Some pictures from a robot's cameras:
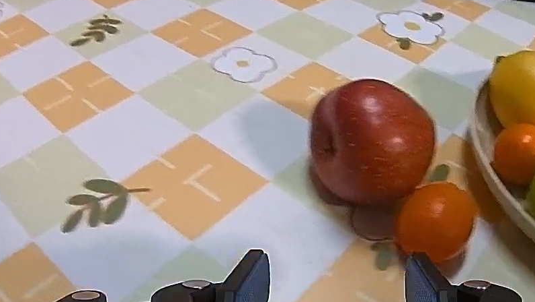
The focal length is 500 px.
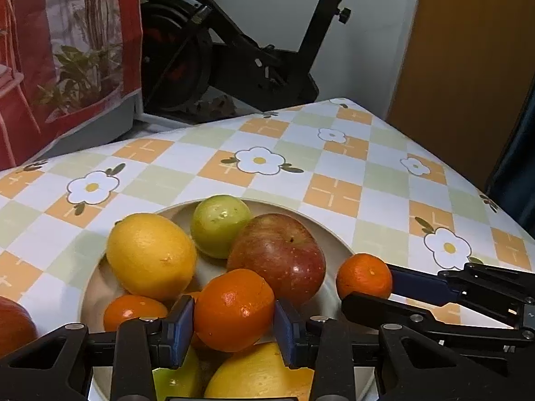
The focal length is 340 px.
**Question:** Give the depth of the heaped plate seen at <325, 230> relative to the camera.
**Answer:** 25.4 centimeters

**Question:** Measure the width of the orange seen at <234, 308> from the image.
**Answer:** 3.9 centimeters

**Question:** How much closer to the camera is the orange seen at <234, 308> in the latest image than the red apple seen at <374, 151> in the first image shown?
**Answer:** 8.5 centimeters

